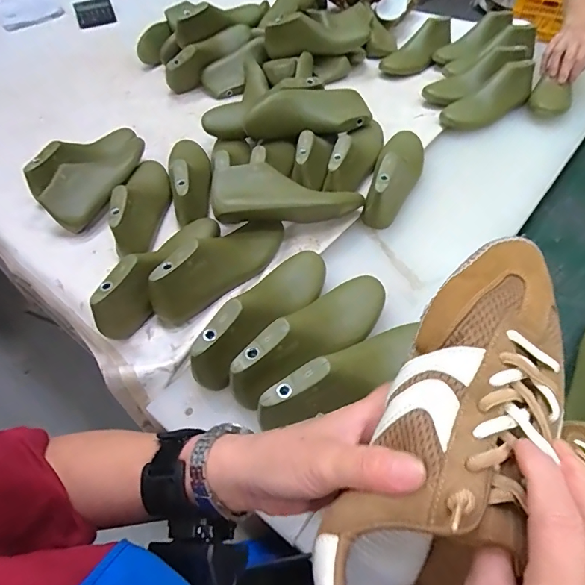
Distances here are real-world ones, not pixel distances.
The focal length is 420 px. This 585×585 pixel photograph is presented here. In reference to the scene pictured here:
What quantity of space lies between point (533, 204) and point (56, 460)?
32.86 inches

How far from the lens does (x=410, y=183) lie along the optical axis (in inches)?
29.08

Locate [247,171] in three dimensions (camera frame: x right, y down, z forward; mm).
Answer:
(-70, -187, 660)

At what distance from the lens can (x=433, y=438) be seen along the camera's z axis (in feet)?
0.671

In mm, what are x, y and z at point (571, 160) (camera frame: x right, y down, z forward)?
(567, -269, 864)

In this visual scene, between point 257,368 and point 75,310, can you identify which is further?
point 75,310

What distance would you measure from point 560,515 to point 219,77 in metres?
1.067

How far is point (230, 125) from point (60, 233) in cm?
37.8

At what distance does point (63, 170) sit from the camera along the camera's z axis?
71.9 cm

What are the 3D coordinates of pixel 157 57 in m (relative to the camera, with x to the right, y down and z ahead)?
(-0.346, -0.600, 1.086)

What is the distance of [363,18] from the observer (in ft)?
3.644

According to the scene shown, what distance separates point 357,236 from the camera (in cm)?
70.0

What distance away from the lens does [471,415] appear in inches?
8.15

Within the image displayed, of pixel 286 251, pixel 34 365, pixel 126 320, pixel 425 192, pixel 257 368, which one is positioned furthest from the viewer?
pixel 34 365

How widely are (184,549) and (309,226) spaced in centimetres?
54.5

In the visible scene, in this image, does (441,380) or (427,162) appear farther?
(427,162)

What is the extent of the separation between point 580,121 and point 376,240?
1.924ft

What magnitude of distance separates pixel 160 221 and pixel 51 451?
0.502 metres

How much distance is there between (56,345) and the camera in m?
1.448

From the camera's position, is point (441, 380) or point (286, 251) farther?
point (286, 251)

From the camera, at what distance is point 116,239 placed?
27.70 inches

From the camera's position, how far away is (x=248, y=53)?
1.013 metres

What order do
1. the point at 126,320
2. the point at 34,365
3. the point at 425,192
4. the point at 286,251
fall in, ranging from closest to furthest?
the point at 126,320, the point at 286,251, the point at 425,192, the point at 34,365
